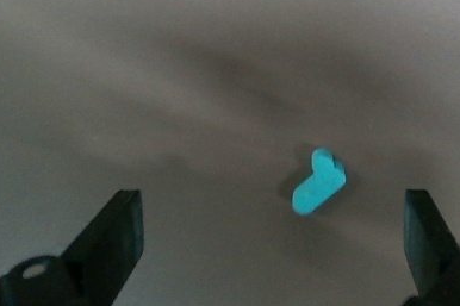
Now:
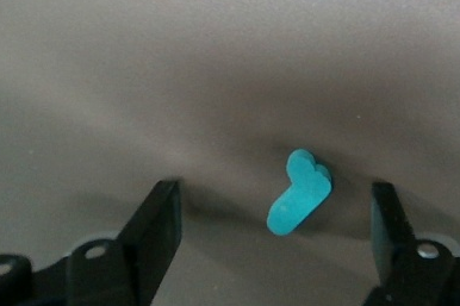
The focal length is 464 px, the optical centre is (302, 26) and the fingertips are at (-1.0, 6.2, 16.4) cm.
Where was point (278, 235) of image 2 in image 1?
[300, 214]
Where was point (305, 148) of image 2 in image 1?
[324, 146]
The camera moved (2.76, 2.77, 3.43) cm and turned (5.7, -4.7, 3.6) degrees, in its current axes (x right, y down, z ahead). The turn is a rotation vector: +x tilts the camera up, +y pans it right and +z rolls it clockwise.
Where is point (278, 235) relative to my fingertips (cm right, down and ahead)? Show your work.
Match in image 1: (300, 214)
Lens distortion: small
Without the rotation = (300, 214) rotated by (-5.7, 4.7, -3.6) degrees = (353, 270)
Disparity in x = 353 − 278 = 75 px
Pixels from centre = 353 − 302 = 51 px
Depth = (focal length × move right − pixels from centre × move ahead) / disparity = (464 × 2.76 − 51 × 3.43) / 75 = (1280.64 − 174.93) / 75 = 1105.71 / 75 = 14.7 cm
Right of the camera = (x − centre x) × depth / focal length = (278 − 302) × 14.7 / 464 = -0.8 cm
Down from the camera = (y − centre y) × depth / focal length = (235 − 26) × 14.7 / 464 = 6.6 cm
Offset = (right, down, depth) − fingertips = (-0.8, 6.6, 14.7) − (-1.0, 6.2, 16.4) = (0.2, 0.4, -1.7) cm
Between the fingers? yes
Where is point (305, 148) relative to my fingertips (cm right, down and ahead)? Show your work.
Match in image 1: (324, 146)
Lens distortion: small
Without the rotation = (324, 146) rotated by (-5.7, 4.7, -3.6) degrees = (373, 195)
Disparity in x = 373 − 305 = 68 px
Pixels from centre = 373 − 302 = 71 px
Depth = (focal length × move right − pixels from centre × move ahead) / disparity = (464 × 2.76 − 71 × 3.43) / 68 = (1280.64 − 243.53) / 68 = 1037.11 / 68 = 15.3 cm
Right of the camera = (x − centre x) × depth / focal length = (305 − 302) × 15.3 / 464 = 0.1 cm
Down from the camera = (y − centre y) × depth / focal length = (148 − 26) × 15.3 / 464 = 4.0 cm
Offset = (right, down, depth) − fingertips = (0.1, 4.0, 15.3) − (-1.0, 6.2, 16.4) = (1.1, -2.2, -1.1) cm
Between the fingers? no
